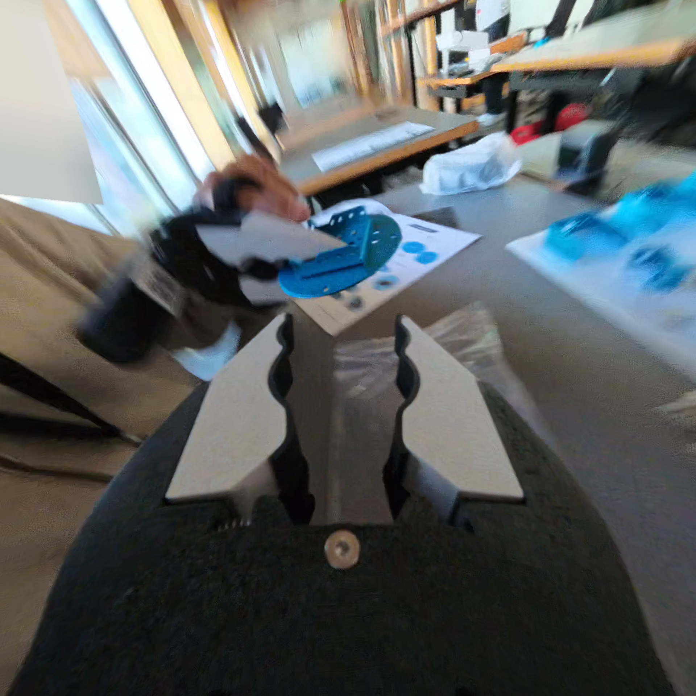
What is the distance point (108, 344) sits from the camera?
19.0 centimetres

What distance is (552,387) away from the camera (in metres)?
0.252

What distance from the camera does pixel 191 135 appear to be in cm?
386.8

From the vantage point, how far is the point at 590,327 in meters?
0.283

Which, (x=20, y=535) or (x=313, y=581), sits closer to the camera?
(x=313, y=581)

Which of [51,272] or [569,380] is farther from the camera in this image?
[51,272]

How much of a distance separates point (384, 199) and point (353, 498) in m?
0.661

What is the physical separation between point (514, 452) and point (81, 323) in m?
0.244

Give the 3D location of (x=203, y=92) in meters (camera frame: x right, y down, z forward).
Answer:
(-1.796, -3.163, 3.621)

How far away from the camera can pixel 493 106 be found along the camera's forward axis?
3032 millimetres

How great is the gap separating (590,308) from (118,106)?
4537mm

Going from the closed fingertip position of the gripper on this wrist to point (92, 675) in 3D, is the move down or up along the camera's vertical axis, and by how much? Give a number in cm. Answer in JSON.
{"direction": "down", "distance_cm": 5.7}

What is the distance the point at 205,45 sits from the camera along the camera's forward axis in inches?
164.75

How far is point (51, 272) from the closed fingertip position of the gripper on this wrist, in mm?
327

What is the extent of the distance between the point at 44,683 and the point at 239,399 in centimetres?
5.6

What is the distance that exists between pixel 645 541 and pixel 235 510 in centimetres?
23.5

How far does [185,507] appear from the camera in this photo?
0.060 metres

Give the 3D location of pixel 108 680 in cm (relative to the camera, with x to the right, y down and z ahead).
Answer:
(-3.1, 4.3, 3.7)

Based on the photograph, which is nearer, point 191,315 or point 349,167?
point 191,315

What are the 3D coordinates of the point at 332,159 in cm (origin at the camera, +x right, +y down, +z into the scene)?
(-6.0, -73.8, 114.1)

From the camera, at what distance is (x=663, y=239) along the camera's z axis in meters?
0.333

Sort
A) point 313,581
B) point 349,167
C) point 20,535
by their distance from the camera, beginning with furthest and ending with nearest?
point 349,167 → point 20,535 → point 313,581

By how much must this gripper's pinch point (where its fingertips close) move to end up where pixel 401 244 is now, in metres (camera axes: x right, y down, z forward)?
(0.094, -0.164, 0.355)

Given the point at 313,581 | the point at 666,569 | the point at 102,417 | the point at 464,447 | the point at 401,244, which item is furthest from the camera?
the point at 401,244

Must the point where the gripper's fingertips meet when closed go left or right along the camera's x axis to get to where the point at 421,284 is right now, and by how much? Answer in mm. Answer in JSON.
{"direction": "right", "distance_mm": 105}

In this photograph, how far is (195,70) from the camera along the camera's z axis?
385.7 cm

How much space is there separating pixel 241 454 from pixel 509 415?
0.071m
